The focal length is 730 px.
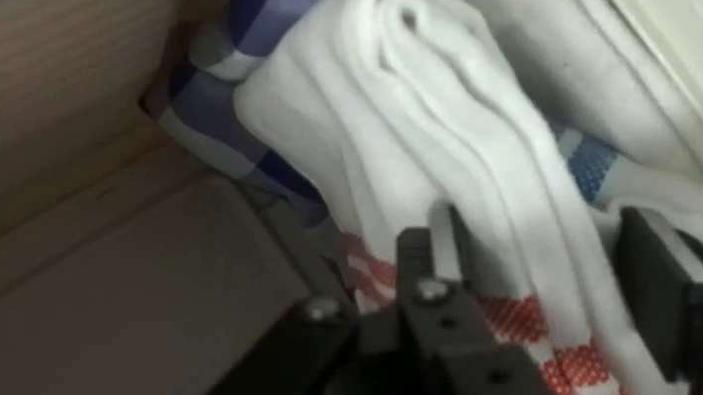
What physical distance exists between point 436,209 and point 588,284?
3.7 centimetres

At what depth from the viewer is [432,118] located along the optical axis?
15.4cm

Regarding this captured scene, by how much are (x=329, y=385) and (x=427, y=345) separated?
0.02 m

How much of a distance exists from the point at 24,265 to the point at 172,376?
0.09 meters

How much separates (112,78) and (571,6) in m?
0.20

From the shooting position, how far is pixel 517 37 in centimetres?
16.3

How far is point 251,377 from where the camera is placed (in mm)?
106

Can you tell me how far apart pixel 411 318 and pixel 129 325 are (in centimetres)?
29.3

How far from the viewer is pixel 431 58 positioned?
155 mm

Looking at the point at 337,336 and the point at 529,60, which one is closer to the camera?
the point at 337,336

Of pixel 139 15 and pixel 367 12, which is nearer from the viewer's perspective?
pixel 367 12

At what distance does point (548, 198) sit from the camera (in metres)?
0.15

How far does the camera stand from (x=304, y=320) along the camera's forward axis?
0.12 meters

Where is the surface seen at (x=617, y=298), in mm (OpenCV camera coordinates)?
(57, 22, 151)

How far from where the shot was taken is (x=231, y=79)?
25.2 centimetres

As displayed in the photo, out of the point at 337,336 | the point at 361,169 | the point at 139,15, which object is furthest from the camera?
the point at 139,15

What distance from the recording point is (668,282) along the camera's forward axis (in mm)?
134

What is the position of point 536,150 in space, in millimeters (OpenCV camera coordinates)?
(39, -10, 152)

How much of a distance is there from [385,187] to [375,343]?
0.05 meters

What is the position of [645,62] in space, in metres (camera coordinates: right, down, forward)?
(0.065, -0.030, 0.154)

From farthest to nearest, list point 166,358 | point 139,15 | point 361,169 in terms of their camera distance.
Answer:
1. point 166,358
2. point 139,15
3. point 361,169

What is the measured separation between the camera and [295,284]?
0.41 m

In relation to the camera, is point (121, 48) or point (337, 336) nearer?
point (337, 336)
